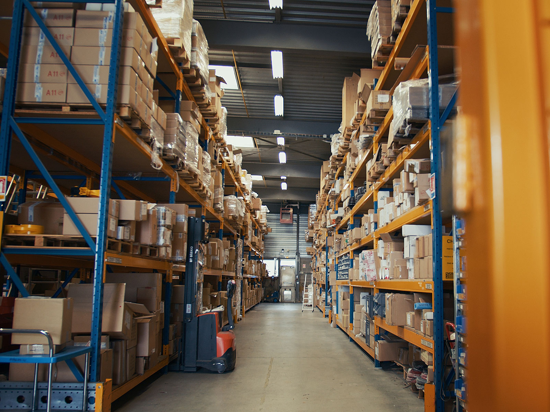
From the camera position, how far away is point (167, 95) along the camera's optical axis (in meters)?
7.16

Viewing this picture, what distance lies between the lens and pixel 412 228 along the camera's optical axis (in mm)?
5132

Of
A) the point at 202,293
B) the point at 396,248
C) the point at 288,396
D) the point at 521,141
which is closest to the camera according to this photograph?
the point at 521,141

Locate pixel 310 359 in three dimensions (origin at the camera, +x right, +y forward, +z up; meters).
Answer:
(0.60, 6.99, -2.60)

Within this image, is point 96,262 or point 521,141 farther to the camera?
point 96,262

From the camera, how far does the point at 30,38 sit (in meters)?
4.03

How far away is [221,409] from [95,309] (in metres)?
1.72

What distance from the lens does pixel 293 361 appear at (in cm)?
687

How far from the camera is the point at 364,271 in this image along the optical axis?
727cm

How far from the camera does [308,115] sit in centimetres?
1375

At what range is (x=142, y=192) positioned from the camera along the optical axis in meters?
7.60

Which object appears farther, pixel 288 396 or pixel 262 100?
pixel 262 100

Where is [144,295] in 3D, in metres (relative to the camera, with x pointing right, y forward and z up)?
(-1.68, 5.40, -1.16)

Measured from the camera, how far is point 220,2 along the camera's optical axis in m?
8.55

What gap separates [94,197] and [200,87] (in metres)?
3.59

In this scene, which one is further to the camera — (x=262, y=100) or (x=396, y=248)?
(x=262, y=100)

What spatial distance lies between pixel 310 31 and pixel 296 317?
32.7ft

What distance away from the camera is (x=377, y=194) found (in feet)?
21.7

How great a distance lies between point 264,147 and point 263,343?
9.86m

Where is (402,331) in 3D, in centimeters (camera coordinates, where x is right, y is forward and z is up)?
(157, 507, -155)

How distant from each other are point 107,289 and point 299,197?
62.4ft

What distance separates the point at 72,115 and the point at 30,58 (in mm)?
640

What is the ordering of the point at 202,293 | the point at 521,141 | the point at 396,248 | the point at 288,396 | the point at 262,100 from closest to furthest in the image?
the point at 521,141 < the point at 288,396 < the point at 396,248 < the point at 202,293 < the point at 262,100
